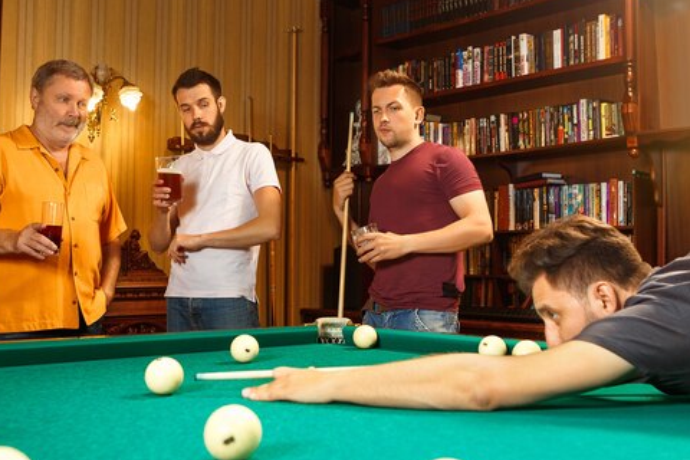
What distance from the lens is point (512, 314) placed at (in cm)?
398

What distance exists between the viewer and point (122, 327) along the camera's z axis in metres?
4.07

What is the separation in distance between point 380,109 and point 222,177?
70cm

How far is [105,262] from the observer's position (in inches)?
124

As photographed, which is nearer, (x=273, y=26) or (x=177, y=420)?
(x=177, y=420)

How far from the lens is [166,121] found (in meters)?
4.84

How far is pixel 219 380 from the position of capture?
176cm

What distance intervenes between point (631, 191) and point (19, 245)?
294cm

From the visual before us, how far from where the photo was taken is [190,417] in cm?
135

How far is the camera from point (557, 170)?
4.59 meters

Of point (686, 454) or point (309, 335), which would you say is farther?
point (309, 335)

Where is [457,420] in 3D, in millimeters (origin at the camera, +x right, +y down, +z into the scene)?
(192, 324, 1305)

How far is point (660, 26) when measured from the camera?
414 centimetres

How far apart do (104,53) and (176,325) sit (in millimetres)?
2212

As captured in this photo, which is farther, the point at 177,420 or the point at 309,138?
the point at 309,138

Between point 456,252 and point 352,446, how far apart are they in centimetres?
176

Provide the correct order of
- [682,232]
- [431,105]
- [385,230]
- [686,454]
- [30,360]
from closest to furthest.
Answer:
[686,454], [30,360], [385,230], [682,232], [431,105]

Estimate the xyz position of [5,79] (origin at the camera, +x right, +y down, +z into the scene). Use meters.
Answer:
(-1.85, -0.82, 4.26)

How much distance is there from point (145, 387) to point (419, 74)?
12.4 ft

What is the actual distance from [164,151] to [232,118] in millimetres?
571

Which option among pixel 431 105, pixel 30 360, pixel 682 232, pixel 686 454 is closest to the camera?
pixel 686 454

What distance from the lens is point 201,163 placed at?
10.6 feet

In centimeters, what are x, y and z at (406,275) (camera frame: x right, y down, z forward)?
(23, 17, 284)
